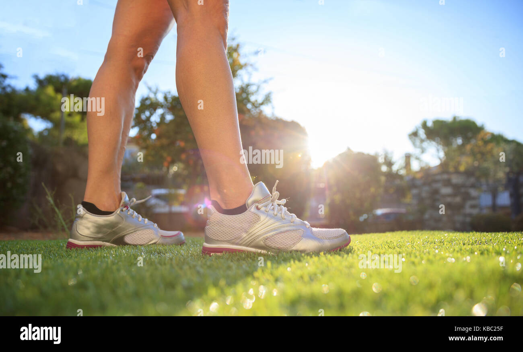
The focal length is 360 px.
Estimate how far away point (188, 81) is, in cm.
65.0
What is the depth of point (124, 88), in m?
0.859
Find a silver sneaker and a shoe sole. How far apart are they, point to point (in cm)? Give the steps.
Silver sneaker: pixel (267, 229), depth ≈ 65.5 cm
Shoe sole: pixel (244, 249), depth ≈ 65.9 cm
Gap in the image plane ≈ 5.6 cm
Depth gap = 65.9 − 65.5 = 0.4 cm
Total distance = √(gap in the image plane² + depth gap²) = √(5.6² + 0.4²) = 5.6 cm
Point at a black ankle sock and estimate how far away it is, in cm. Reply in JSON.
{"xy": [229, 210], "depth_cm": 65.7}
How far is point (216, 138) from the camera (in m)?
0.643
